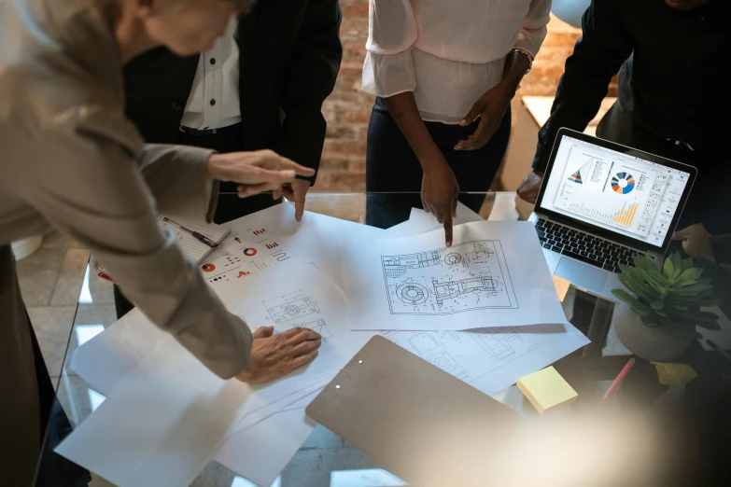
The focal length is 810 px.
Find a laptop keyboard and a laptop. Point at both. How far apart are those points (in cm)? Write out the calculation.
Laptop keyboard: pixel (583, 246), depth ~ 169.9 cm
Laptop: pixel (607, 208), depth ~ 169.5 cm
Offset across the image ~ 9.3 cm
Depth offset = 169.9 - 169.5 = 0.4 cm
Distance = sqrt(offset across the image**2 + depth offset**2) = sqrt(9.3**2 + 0.4**2) = 9.3 cm
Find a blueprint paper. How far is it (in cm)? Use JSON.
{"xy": [451, 280], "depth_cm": 156.9}
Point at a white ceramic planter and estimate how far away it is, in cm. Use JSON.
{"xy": [653, 339], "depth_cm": 145.6}
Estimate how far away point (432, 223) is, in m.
1.698
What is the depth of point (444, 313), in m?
1.512
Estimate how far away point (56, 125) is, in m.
0.930
